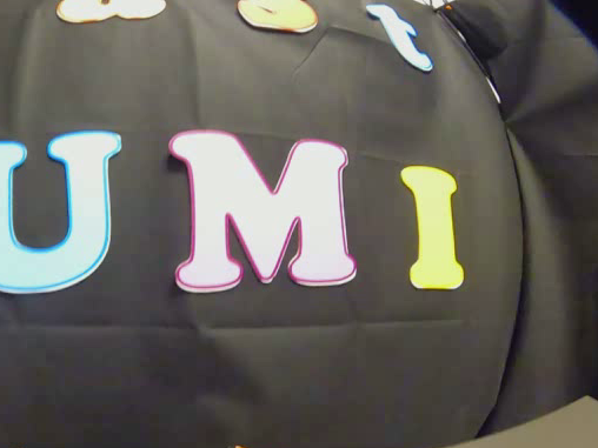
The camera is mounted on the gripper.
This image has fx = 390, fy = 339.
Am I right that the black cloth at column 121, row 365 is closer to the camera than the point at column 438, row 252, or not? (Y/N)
Y
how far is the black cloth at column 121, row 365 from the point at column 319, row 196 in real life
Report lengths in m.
0.523 m
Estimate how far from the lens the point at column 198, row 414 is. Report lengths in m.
0.607 m
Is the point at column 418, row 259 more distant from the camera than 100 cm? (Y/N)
N
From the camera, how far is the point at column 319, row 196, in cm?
77.6 cm
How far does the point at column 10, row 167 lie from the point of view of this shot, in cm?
54.5 cm
